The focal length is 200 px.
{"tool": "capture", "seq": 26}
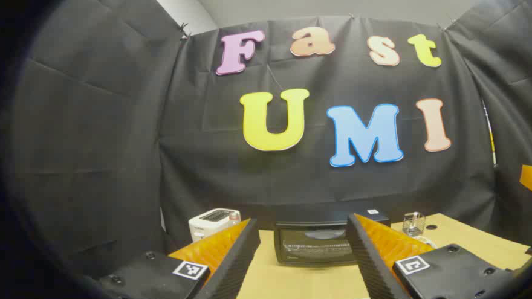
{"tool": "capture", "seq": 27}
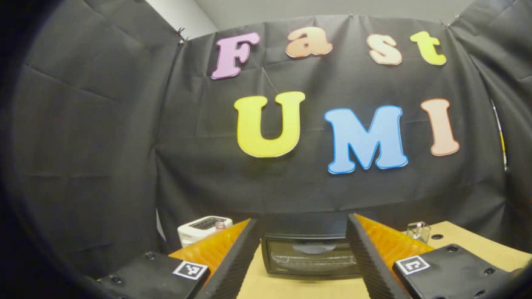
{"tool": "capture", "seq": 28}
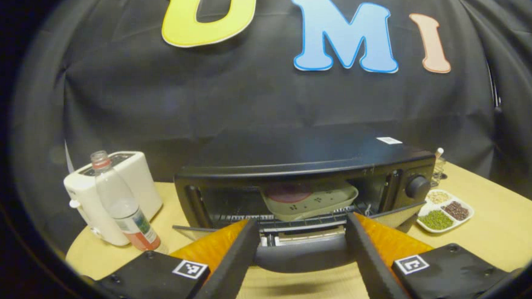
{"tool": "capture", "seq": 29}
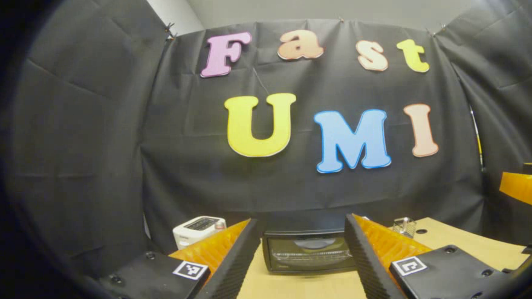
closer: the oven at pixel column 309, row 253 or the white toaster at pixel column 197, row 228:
The oven.
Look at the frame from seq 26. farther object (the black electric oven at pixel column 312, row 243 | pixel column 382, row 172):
Pixel column 382, row 172.
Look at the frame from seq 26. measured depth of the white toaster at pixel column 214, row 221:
67.0 centimeters.
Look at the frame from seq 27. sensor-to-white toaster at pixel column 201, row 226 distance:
66.6 centimeters.
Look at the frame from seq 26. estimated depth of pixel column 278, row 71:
99.7 centimeters.
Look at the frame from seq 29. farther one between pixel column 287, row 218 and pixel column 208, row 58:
Pixel column 208, row 58.
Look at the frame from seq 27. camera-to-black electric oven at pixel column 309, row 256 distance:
48.0 centimeters.
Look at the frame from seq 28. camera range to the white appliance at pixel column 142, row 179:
38.9 centimeters.
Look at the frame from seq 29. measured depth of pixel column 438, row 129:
76.1 centimeters.
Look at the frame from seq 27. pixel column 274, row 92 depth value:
93.8 centimeters.
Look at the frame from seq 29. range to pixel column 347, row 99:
89.1 centimeters.
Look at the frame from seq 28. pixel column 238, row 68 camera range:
50.0 centimeters.
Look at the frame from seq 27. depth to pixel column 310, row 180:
83.0 centimeters.
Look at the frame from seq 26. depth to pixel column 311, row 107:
91.8 centimeters.
